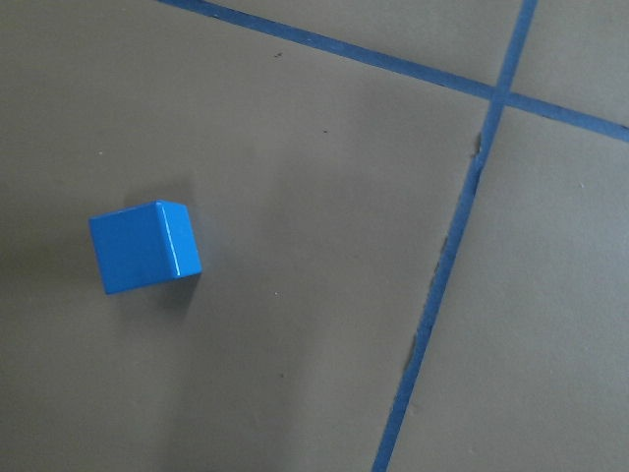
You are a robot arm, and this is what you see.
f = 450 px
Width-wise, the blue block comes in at 6 cm.
